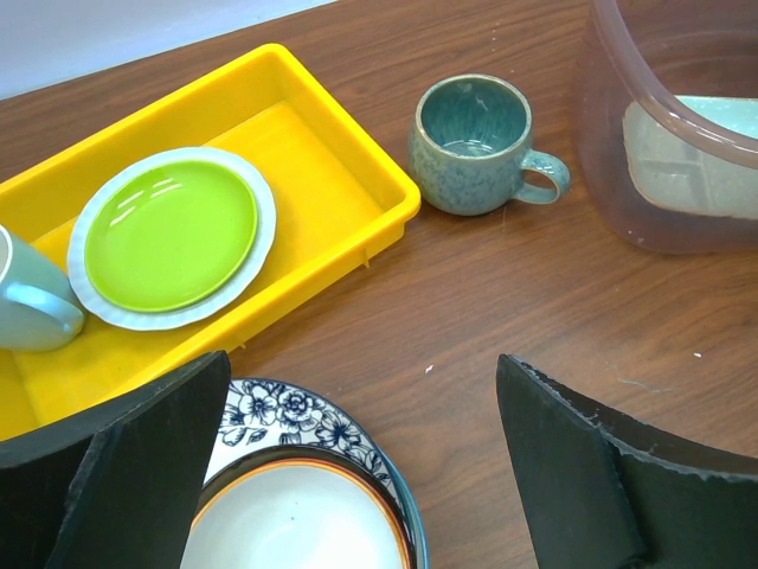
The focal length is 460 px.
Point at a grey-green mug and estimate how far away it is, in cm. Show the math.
Pixel: (475, 160)
Edges: (474, 75), (495, 208)
Apparent span = sqrt((495 - 474)**2 + (208 - 75)**2) = 135 px
True span ~ 11.2 cm
Depth = focal length * true span / apparent span = 460 * 11.2 / 135 = 38.2 cm
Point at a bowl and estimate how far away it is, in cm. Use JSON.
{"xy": [288, 506], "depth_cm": 24.7}
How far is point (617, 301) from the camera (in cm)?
38.7
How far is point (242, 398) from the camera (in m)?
0.318
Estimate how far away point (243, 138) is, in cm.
48.2
